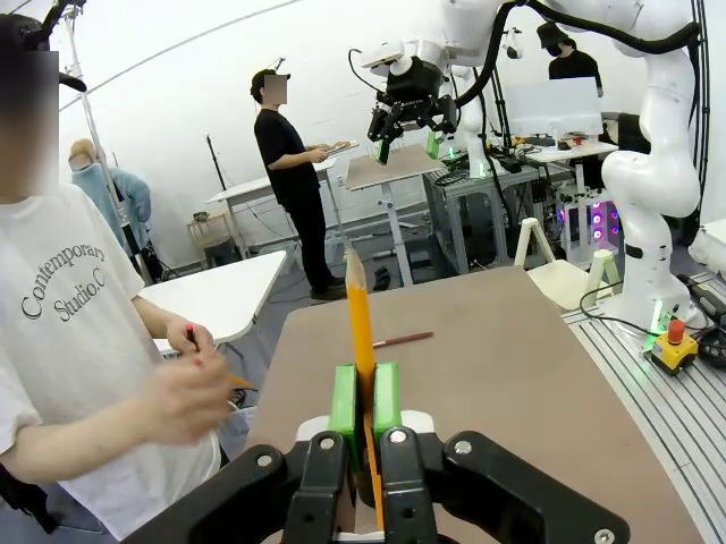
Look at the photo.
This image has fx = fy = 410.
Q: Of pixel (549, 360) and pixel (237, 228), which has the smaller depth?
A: Pixel (549, 360)
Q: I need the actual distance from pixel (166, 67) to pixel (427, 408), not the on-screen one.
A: 4682 millimetres
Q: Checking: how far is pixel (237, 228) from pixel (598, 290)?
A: 3648 millimetres
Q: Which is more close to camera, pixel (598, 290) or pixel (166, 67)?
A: Pixel (598, 290)
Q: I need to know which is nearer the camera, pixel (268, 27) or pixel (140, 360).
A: Pixel (140, 360)
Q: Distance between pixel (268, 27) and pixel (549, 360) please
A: 4313 millimetres
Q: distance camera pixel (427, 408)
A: 629 millimetres
